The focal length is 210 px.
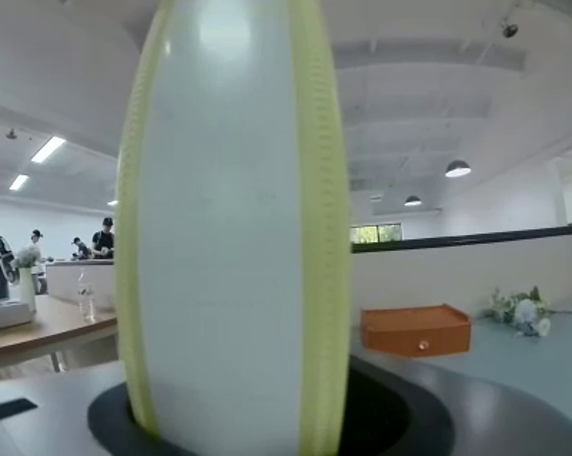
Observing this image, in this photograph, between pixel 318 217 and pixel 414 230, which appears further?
pixel 414 230

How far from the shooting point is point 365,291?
63.3cm

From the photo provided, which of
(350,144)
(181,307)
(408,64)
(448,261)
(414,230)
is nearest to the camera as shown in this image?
(181,307)

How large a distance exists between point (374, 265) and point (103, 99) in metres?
3.014

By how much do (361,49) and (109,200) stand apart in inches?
246.08

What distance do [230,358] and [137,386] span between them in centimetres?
3.2

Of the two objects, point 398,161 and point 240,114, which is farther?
point 398,161

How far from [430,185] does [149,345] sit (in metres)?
6.866

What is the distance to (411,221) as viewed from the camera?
564.3cm

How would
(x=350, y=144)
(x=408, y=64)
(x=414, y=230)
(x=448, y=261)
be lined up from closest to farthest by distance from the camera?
(x=448, y=261)
(x=408, y=64)
(x=350, y=144)
(x=414, y=230)

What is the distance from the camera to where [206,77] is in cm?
5.4

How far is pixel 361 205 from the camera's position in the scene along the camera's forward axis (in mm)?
5859

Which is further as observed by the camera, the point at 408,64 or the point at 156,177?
the point at 408,64

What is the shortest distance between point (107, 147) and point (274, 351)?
2.902 metres

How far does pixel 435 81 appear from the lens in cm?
286.3

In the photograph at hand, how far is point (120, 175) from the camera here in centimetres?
5.1

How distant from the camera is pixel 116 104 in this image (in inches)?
76.09

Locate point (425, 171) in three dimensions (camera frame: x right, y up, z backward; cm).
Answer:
(372.5, 152.2, -521.5)

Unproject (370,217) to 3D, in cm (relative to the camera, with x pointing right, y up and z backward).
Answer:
(233.8, 30.9, -584.3)

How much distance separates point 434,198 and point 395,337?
644.2 centimetres

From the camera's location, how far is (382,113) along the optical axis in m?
3.706

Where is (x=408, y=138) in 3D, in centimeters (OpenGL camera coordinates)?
(269.6, 196.2, -429.0)

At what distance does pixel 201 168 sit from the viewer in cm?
5.1
